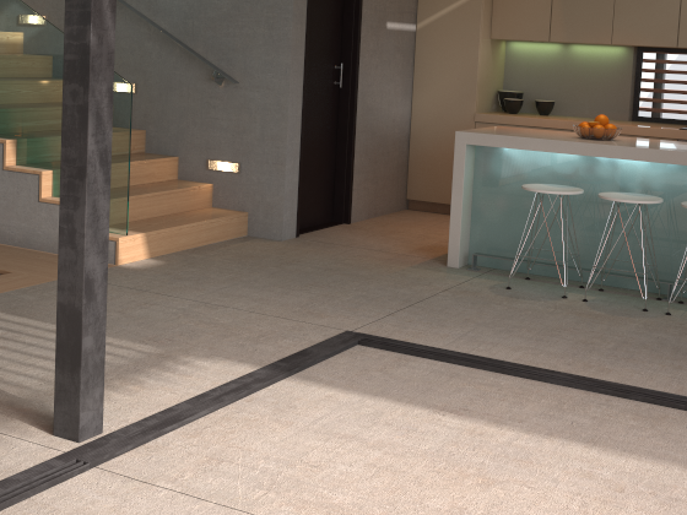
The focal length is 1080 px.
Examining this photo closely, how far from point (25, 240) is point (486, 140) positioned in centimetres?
306

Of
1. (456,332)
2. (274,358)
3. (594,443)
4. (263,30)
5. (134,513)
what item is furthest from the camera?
(263,30)

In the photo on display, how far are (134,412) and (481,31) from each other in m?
5.75

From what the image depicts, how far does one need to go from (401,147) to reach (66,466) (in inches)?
238

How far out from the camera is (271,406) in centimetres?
440

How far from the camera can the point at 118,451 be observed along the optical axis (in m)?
3.81

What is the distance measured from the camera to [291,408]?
172 inches

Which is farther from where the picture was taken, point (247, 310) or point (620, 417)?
point (247, 310)

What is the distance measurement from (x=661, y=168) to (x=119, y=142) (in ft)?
10.9

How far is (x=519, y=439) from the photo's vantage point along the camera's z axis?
13.7 ft

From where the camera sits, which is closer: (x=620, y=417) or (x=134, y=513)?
(x=134, y=513)

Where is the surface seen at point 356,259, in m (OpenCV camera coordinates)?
(0.09, 0.01, 7.28)

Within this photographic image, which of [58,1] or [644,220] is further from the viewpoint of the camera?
[58,1]

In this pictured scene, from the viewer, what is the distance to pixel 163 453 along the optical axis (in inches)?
152

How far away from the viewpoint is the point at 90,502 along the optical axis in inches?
136

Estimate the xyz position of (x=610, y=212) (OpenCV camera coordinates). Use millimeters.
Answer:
(1560, -264, 6341)

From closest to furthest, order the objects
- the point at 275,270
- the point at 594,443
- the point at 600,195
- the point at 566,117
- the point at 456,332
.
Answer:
the point at 594,443 → the point at 456,332 → the point at 600,195 → the point at 275,270 → the point at 566,117

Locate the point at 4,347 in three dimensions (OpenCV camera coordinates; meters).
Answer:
(-1.52, 0.40, 4.92)

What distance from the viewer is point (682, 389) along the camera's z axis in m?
4.83

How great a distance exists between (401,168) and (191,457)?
5.83 m

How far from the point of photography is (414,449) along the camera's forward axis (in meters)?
4.02

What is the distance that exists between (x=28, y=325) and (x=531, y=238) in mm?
3096

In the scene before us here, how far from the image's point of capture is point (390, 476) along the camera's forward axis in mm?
3769
